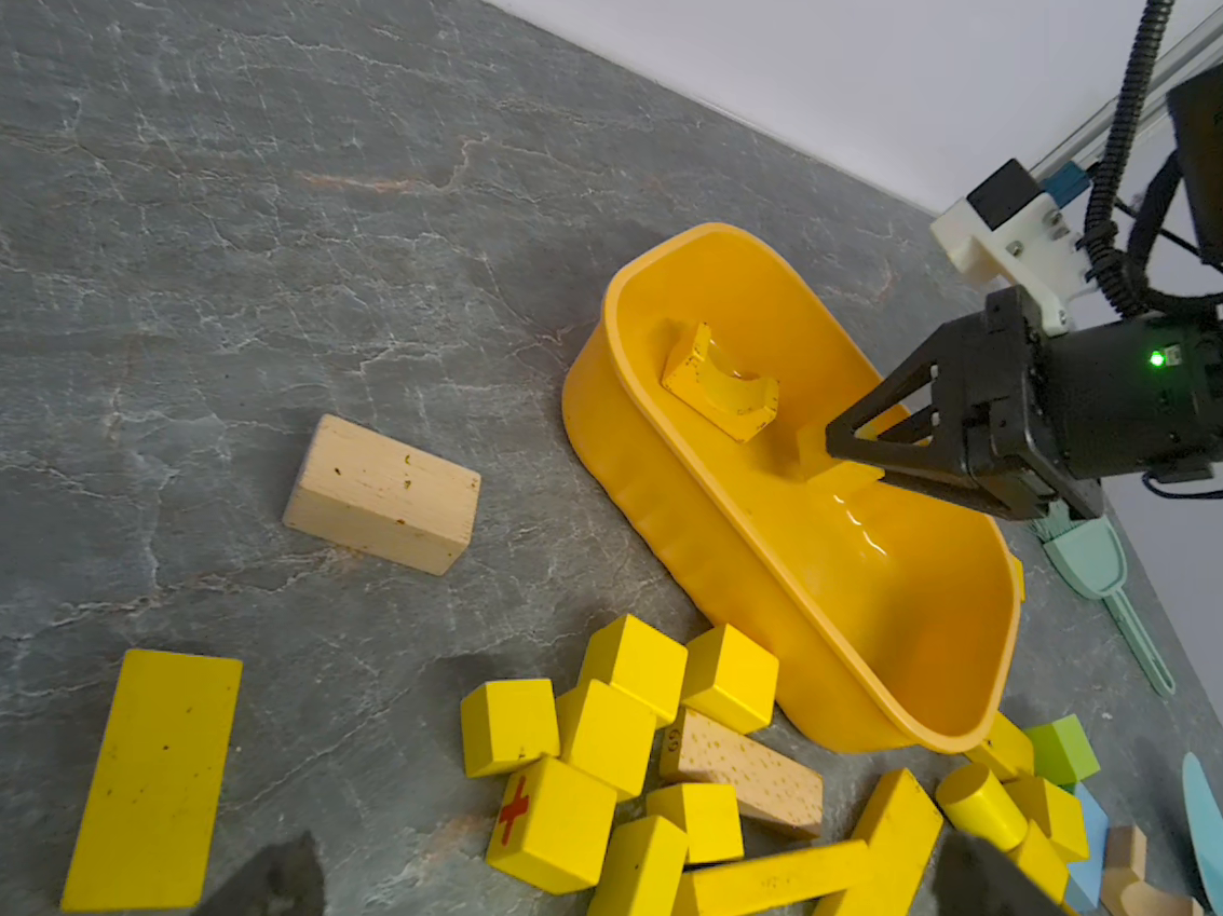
How wide should I open the fingers to get around the red-cross yellow block at (553,821), in centimetres?
4 centimeters
Tell me the distance from the viewpoint to the red-cross yellow block at (553,821). Answer in centimetres.
23 centimeters
